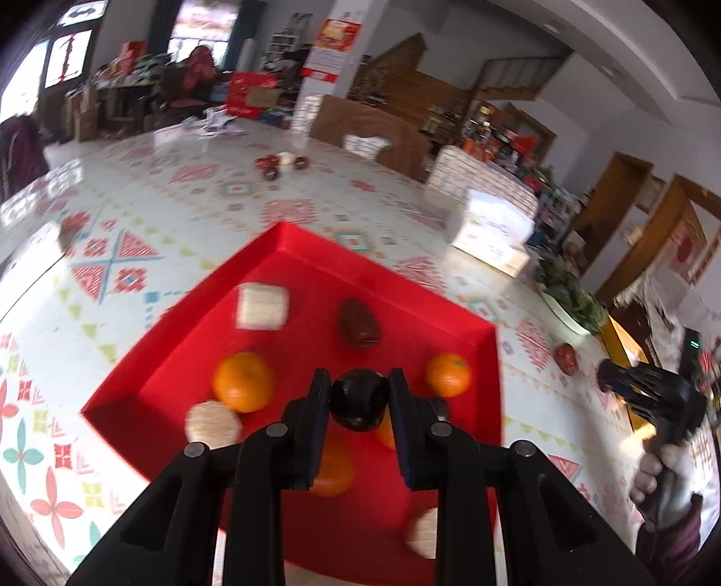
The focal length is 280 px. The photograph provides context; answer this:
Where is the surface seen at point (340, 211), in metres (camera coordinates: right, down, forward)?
(-0.027, -0.132, 0.380)

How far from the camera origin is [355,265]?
0.838 ft

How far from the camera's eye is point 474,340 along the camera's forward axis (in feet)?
0.864

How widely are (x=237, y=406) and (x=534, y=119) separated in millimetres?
5236

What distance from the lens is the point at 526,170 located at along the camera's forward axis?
224.2cm

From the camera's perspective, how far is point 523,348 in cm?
30.6

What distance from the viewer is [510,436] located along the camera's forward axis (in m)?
0.204

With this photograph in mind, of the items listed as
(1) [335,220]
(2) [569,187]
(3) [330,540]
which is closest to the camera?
(3) [330,540]

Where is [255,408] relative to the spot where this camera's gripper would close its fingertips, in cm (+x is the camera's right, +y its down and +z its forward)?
(-5.8, 2.4, 0.9)

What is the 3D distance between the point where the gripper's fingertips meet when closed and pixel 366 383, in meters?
0.020

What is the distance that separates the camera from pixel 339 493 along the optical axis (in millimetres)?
121

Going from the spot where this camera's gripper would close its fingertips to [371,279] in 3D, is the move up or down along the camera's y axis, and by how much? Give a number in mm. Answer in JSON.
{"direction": "up", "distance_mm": 58}

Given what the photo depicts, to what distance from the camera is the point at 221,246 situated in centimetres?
24.7

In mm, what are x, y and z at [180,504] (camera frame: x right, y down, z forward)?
(-43, 48, 43)

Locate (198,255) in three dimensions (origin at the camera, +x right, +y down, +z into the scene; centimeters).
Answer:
(-15.2, -4.5, 22.7)

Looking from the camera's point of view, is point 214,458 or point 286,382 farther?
point 286,382

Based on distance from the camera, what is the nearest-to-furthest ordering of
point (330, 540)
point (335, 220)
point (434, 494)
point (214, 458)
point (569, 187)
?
1. point (214, 458)
2. point (330, 540)
3. point (434, 494)
4. point (335, 220)
5. point (569, 187)

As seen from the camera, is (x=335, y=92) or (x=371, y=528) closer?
(x=371, y=528)

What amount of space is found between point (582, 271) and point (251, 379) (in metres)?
3.738

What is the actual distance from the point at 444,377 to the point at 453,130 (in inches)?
117.79

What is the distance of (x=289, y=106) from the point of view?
214.8 cm

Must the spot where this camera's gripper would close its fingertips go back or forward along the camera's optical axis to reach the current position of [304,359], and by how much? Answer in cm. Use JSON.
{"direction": "forward", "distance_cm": 6.2}

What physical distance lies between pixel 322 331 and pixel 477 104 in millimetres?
3218

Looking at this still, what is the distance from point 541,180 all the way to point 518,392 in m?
2.965

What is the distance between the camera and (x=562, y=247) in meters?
3.041

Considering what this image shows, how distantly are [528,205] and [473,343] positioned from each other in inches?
33.15

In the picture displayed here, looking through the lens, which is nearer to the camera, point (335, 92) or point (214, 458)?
point (214, 458)
